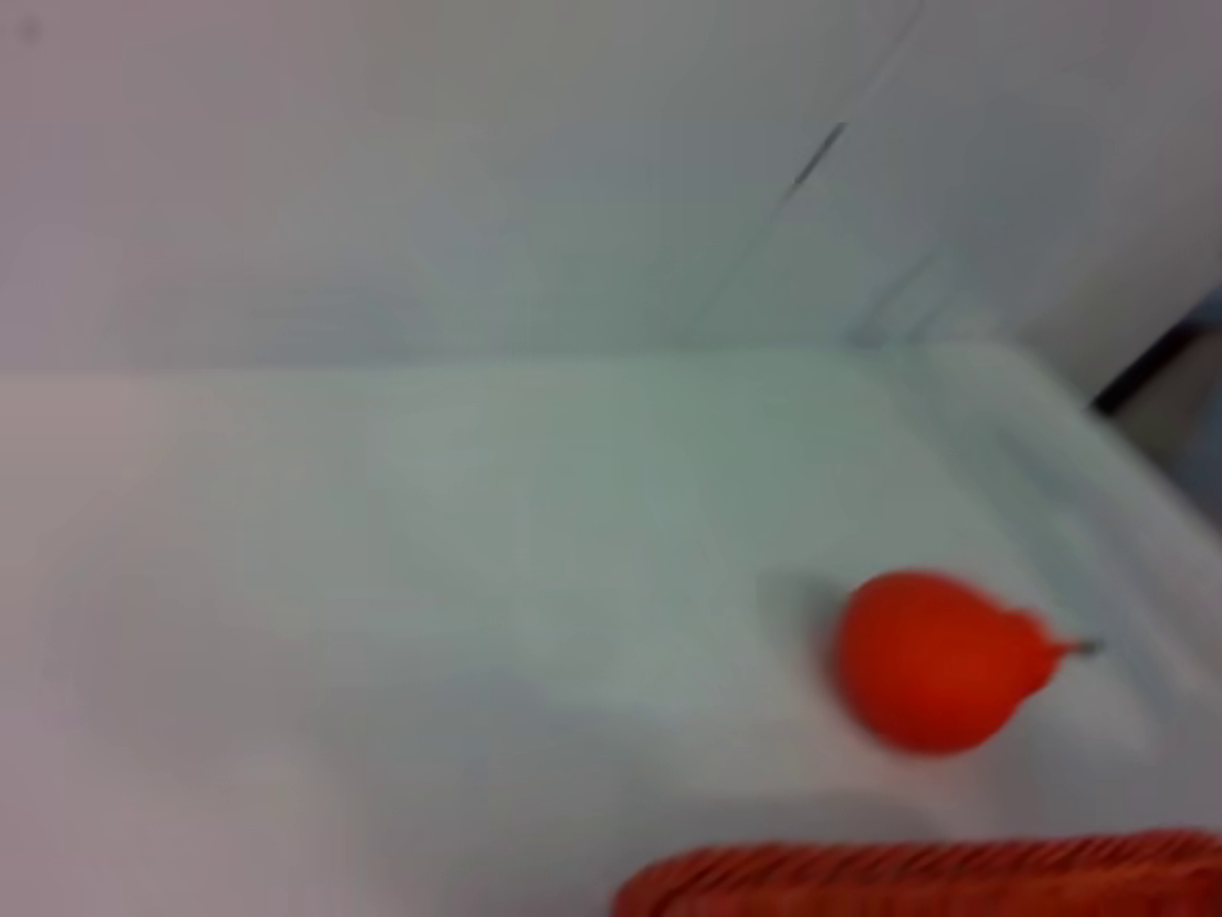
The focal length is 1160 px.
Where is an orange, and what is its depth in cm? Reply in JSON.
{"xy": [938, 661], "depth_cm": 48.8}
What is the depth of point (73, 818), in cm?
31.2
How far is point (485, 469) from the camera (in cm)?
50.5
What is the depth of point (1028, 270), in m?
0.831
